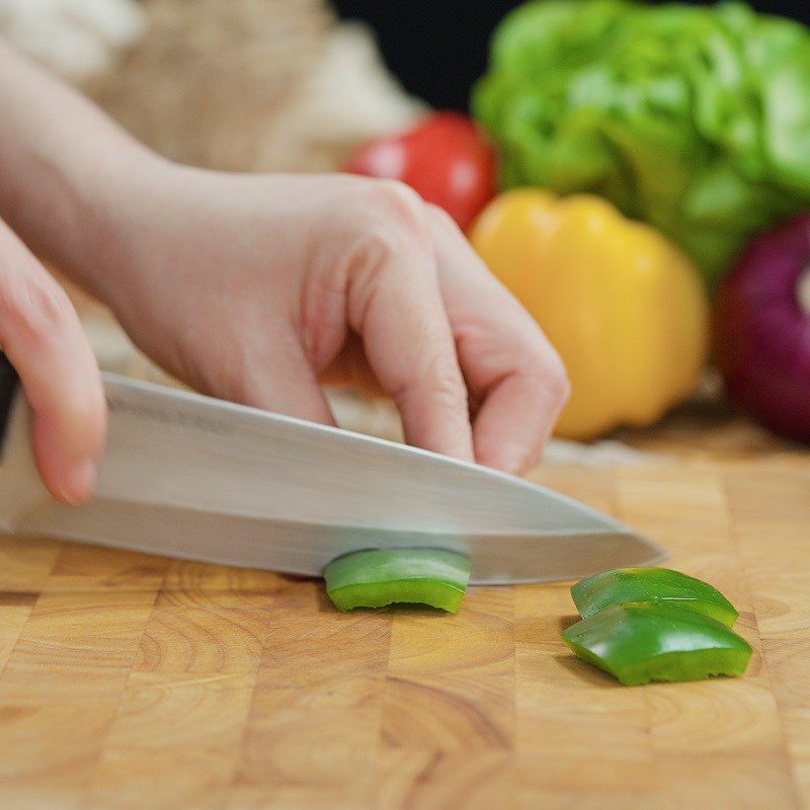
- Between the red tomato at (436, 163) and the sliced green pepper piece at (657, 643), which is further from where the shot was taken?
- The red tomato.
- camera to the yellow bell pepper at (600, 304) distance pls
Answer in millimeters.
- 641 millimeters.
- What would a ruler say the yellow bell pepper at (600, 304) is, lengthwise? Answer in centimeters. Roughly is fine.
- 9 centimeters.
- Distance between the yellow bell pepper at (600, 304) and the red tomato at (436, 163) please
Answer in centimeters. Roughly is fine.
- 11 centimeters.
